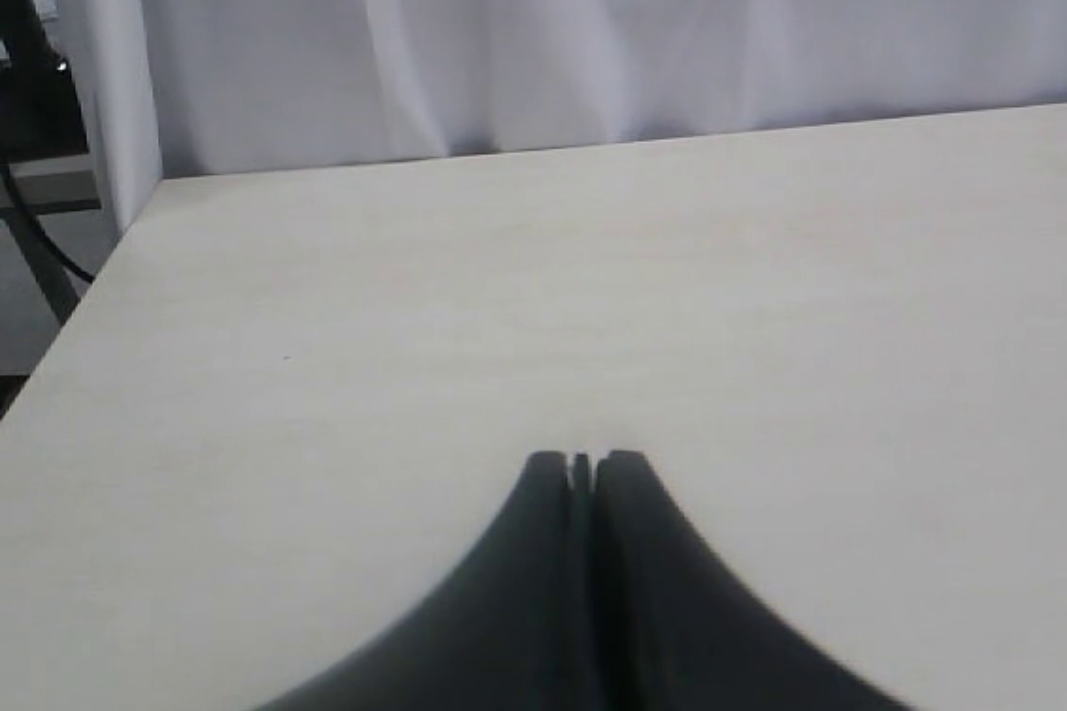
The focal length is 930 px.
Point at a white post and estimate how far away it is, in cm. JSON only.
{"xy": [85, 53], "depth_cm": 62.2}
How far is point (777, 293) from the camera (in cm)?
50.5
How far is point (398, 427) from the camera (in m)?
0.430
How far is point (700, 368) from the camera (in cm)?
45.3
